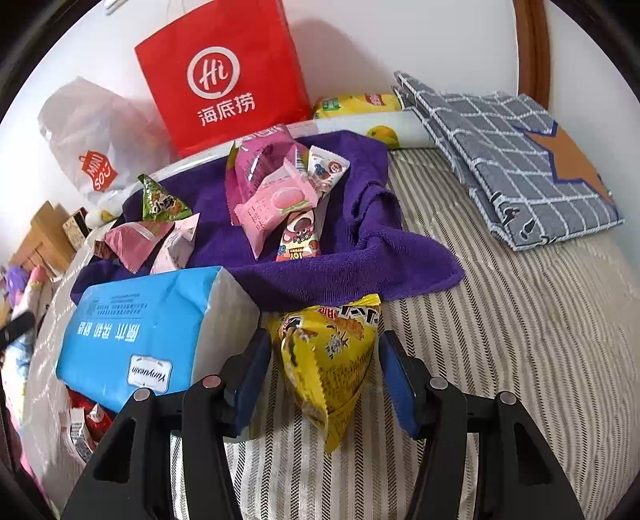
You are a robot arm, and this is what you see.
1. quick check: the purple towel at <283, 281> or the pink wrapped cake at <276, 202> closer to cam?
the purple towel
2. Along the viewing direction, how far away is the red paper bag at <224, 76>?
approx. 23.5 cm
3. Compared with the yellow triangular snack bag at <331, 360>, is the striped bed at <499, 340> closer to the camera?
no
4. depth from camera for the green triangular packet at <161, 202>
approx. 24.0 cm
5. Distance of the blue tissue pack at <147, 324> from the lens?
approx. 9.4 cm
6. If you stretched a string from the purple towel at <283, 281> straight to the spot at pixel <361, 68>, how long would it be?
approx. 42.1 cm
